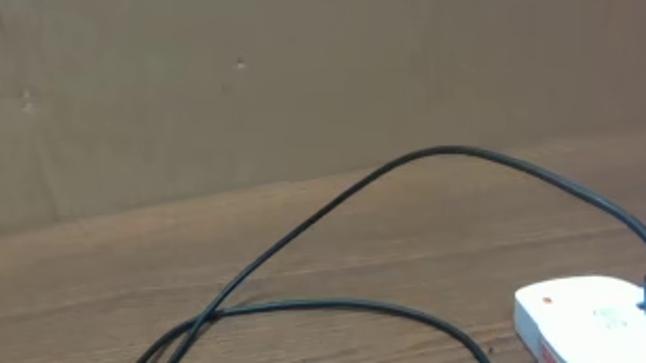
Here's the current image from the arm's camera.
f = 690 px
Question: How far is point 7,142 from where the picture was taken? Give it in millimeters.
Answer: The depth is 587 millimeters.

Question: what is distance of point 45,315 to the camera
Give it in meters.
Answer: It's about 0.472 meters away.

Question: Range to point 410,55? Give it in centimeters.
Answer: Its depth is about 61.3 centimeters.

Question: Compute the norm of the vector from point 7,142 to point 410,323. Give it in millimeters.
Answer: My estimate is 394 millimeters.

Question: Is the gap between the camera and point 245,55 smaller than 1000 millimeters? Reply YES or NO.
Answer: YES

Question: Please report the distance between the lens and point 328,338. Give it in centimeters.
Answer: Maybe 41.8 centimeters.

